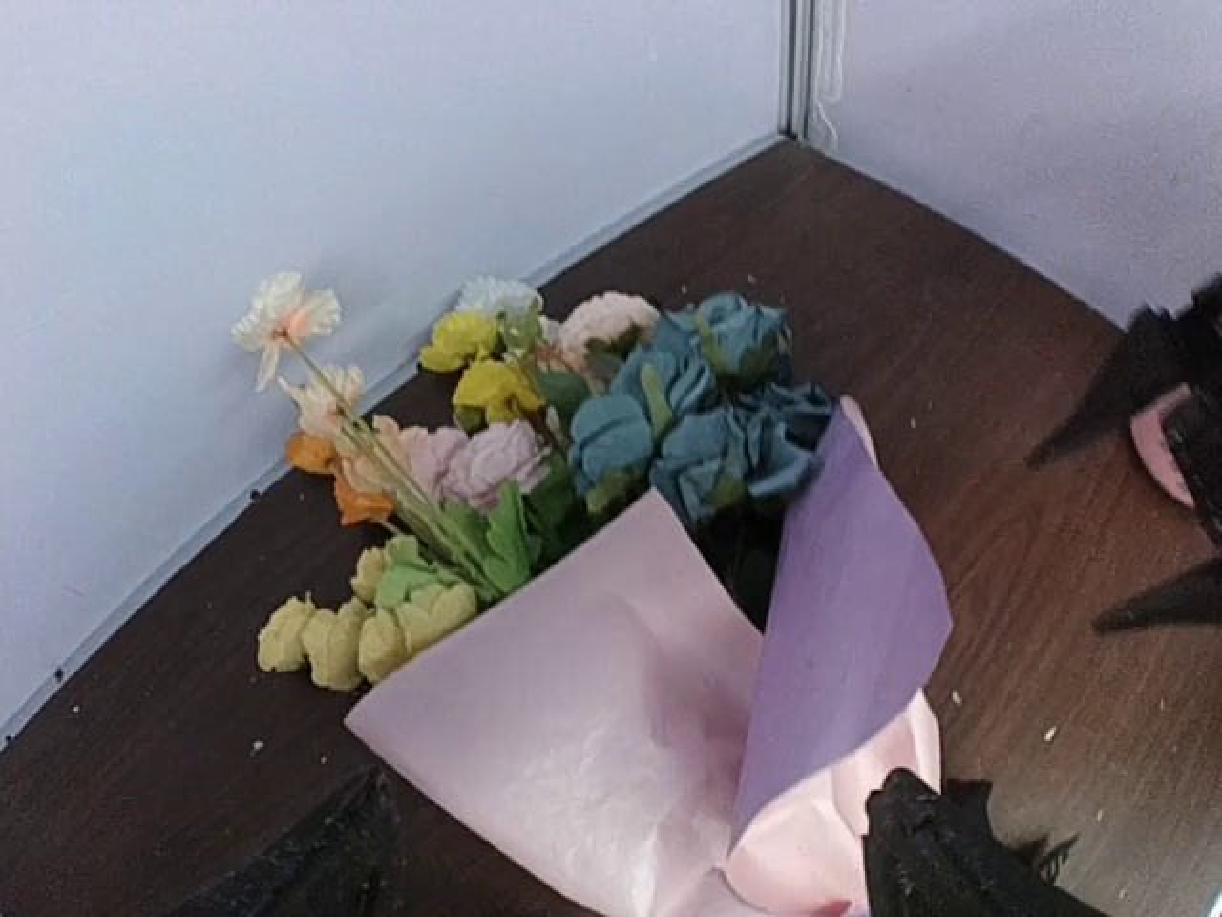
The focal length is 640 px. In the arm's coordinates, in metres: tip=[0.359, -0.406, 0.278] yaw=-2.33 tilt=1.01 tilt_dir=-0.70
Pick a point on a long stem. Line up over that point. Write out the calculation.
Long stem: pixel (396, 474)
Where the gripper would land: (674, 837)
Gap right in the picture ≈ -0.152 m
Gap up in the picture ≈ 0.185 m
Picture right, in the arm's axes = (cos(yaw), sin(yaw)) = (cos(-2.33), sin(-2.33)) = (-0.688, -0.725)
Picture up, in the arm's axes = (-sin(yaw), cos(yaw)) = (0.725, -0.688)
Move = gap right × picture right + gap up × picture up = -0.152 × (-0.688, -0.725) + 0.185 × (0.725, -0.688) = (0.239, -0.017) m
New position = tip + move = (0.359, -0.406) + (0.239, -0.017) = (0.598, -0.423) m
Distance to move = √(0.239² + (-0.017)²) = 0.240 m
Already lined up (within 0.02 m)? 0.240 ≥ 0.02, so no
